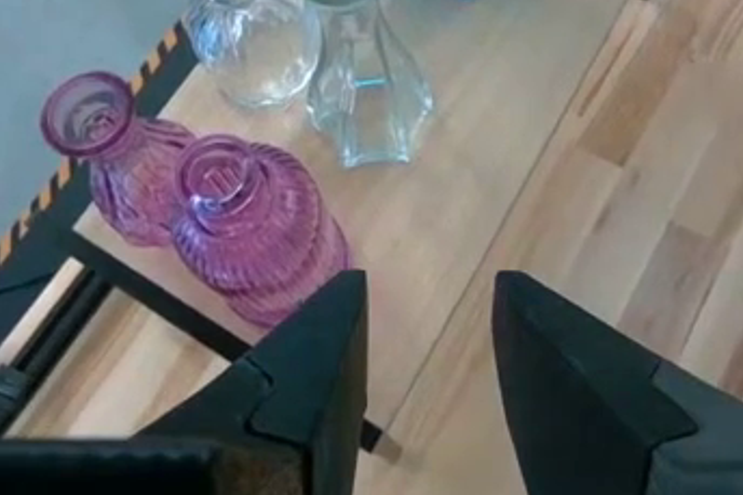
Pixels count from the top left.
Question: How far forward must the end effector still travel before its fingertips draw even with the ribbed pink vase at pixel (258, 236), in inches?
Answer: 5.4

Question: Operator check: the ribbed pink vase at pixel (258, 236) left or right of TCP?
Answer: left

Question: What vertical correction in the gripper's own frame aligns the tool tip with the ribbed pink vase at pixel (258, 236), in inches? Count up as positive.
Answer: -2.0

